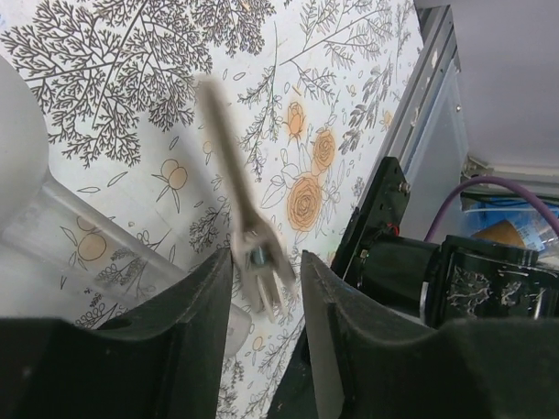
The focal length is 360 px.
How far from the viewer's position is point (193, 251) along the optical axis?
0.18 m

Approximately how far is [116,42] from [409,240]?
251mm

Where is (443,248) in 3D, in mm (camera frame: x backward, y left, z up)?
(-270, -122, -29)

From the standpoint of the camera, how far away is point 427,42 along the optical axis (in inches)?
14.90

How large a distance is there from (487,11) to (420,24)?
0.222 feet

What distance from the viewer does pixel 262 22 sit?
0.19 metres

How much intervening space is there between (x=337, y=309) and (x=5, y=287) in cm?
11.2

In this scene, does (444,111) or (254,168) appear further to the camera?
(444,111)

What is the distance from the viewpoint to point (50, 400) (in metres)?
0.03

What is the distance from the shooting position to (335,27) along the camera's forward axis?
0.802 feet

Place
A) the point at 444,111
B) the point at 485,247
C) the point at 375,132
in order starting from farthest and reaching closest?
the point at 444,111
the point at 375,132
the point at 485,247

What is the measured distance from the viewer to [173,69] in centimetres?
15.5

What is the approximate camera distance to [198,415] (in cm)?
8.5

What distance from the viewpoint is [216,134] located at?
173mm

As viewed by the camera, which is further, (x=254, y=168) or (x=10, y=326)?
(x=254, y=168)

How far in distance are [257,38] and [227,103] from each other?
4.1 centimetres

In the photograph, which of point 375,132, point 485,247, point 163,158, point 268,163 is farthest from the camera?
point 375,132

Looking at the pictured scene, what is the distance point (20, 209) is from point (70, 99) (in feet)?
0.14

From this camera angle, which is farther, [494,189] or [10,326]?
[494,189]

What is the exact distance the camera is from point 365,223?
1.001ft

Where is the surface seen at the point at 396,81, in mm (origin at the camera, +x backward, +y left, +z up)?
(-329, -106, 116)

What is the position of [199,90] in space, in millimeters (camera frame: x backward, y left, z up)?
(-167, 37, 55)

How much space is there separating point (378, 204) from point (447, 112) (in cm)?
21.8
